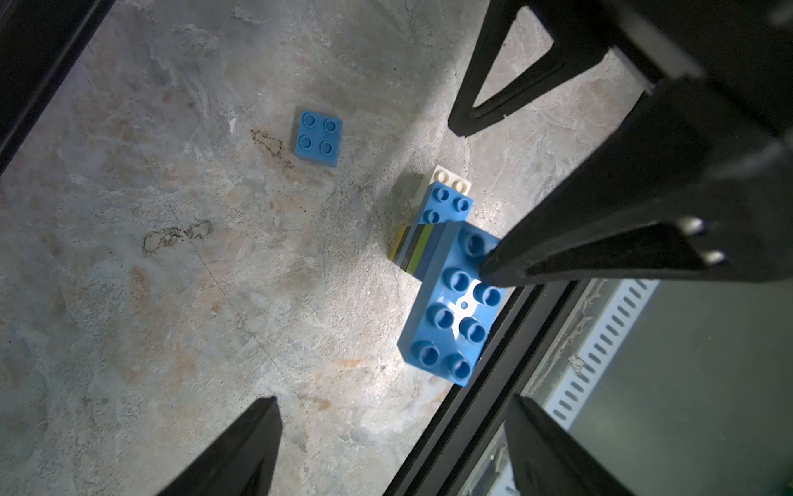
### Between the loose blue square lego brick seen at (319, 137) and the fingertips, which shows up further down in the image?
In the image, the fingertips appear further down.

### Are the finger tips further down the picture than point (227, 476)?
No.

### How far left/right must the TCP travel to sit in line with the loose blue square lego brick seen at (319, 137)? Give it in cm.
It's 5.7 cm to the left.

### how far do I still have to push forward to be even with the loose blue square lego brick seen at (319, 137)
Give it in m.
It's 0.169 m.

